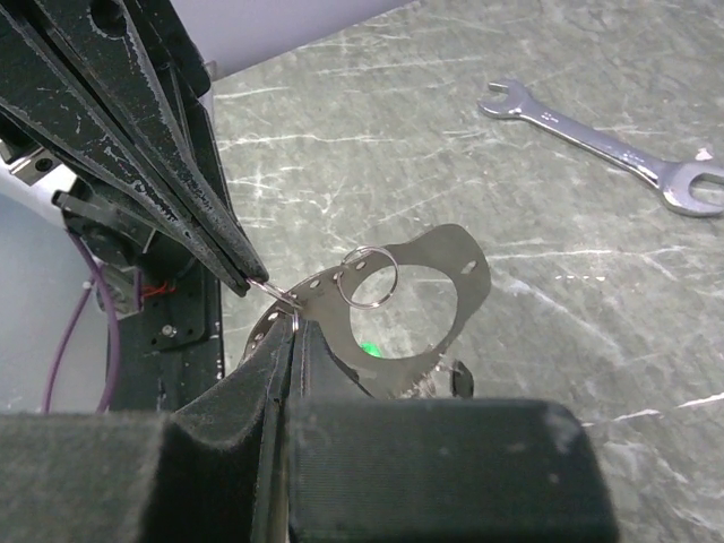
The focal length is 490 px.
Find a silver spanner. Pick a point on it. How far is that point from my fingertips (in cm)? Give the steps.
Where the fingertips would meet: at (299, 331), depth: about 14.9 cm
Silver spanner: at (671, 175), depth: about 38.3 cm
Ahead = object depth - fingertip depth = 38.3 - 14.9 = 23.4 cm
Right of the fingertips: about 28.4 cm
Down from the fingertips: about -9.2 cm
Distance = sqrt(ahead^2 + right^2 + down^2) = sqrt(23.4^2 + 28.4^2 + (-9.2)^2) = 37.9 cm
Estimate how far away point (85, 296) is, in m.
0.535
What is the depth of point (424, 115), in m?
0.502
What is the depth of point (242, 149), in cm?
56.8
